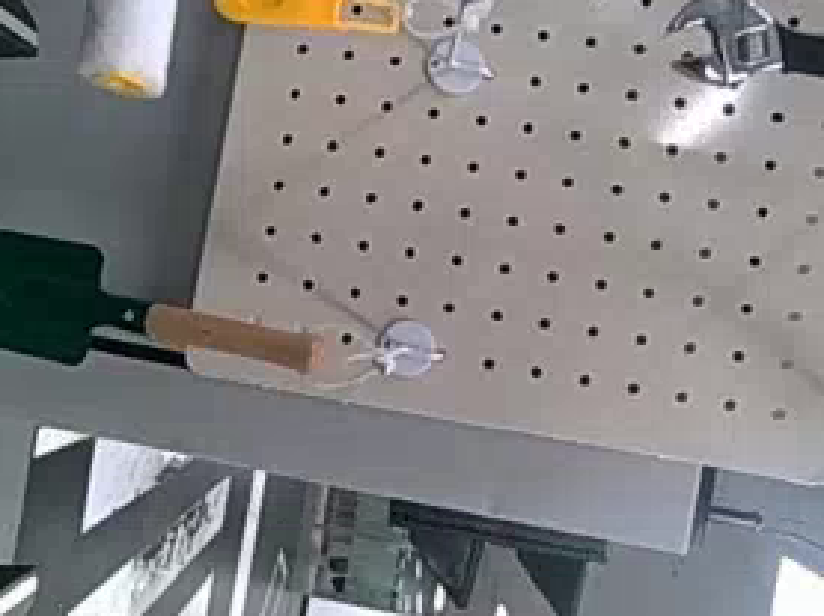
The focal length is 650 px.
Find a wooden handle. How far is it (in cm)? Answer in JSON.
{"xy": [182, 328], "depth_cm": 31.6}
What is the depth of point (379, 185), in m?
0.40
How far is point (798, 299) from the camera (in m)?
0.38
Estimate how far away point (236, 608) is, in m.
4.16
